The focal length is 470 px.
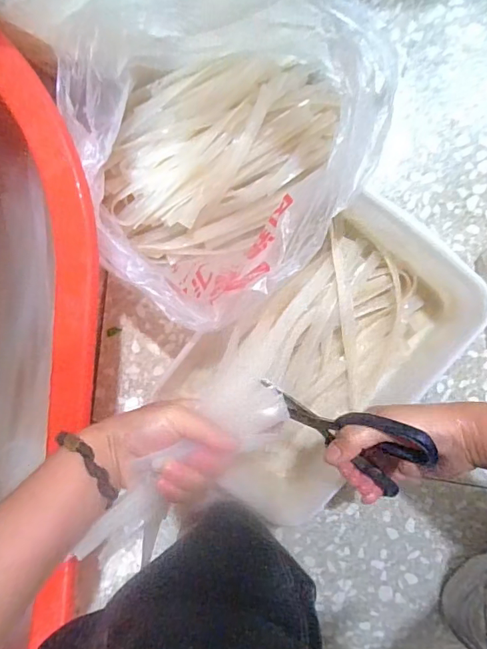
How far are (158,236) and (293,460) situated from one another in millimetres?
305

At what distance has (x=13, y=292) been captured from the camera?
0.536 metres

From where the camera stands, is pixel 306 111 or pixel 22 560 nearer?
pixel 22 560

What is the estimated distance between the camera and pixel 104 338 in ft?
1.886

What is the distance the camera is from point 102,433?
14.53 inches

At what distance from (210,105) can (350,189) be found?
20.6 cm

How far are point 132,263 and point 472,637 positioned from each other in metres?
0.531

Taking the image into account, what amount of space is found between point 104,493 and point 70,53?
0.374 m

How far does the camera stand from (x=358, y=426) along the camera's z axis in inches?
14.39

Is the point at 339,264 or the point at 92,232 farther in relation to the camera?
the point at 339,264

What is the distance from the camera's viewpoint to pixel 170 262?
0.551m

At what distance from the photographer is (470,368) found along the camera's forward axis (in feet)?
1.807

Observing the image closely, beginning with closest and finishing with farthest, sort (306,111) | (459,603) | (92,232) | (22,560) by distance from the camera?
(22,560) < (92,232) < (306,111) < (459,603)

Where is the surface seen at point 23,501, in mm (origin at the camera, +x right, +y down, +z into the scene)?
(-154, 124, 323)

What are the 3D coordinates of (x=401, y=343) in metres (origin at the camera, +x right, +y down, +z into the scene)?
(0.177, 0.022, 0.538)

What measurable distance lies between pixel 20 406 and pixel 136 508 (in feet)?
0.796

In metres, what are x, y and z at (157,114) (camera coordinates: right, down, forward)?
(-0.093, -0.227, 0.514)

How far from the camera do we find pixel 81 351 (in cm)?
39.4

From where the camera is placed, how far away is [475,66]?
1.742 ft

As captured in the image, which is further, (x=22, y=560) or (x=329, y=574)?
(x=329, y=574)

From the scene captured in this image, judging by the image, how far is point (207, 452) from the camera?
0.379 m

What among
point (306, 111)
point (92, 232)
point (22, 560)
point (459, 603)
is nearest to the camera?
point (22, 560)

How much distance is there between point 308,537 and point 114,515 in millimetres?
292
